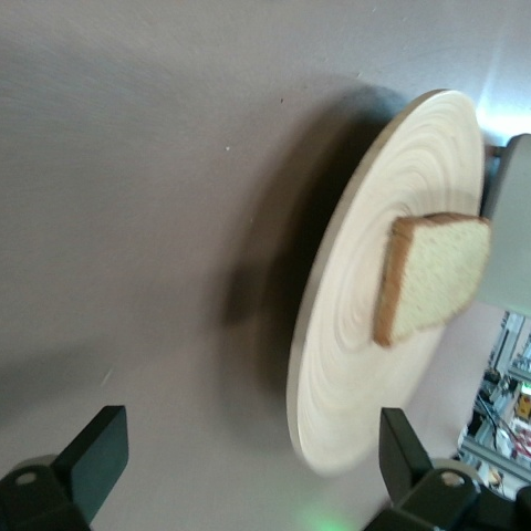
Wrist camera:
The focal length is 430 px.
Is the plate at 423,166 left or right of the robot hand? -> right
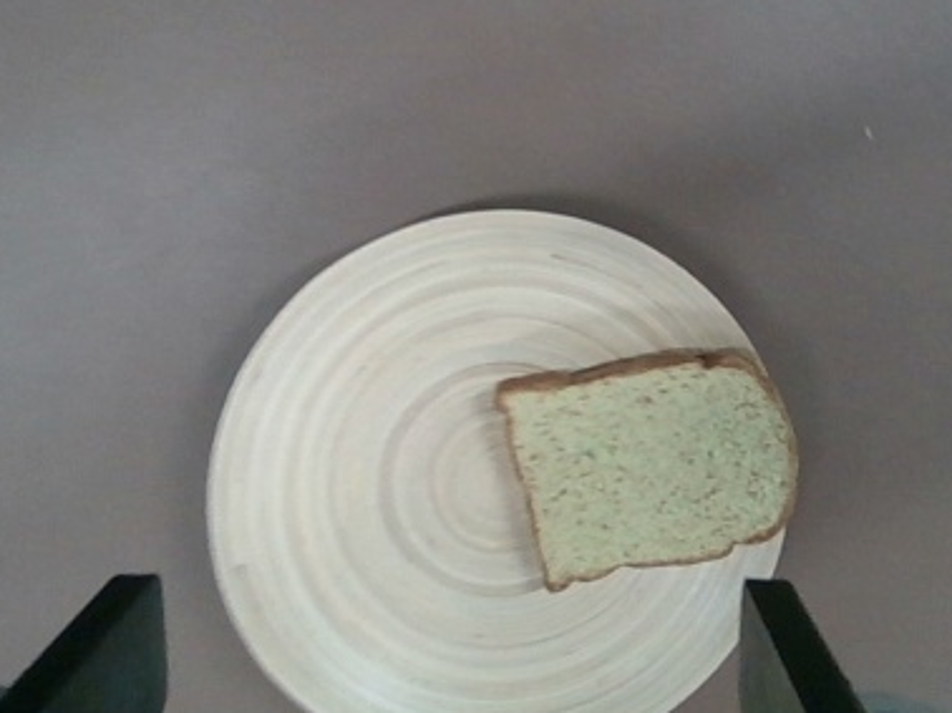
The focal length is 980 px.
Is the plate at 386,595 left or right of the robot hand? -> left
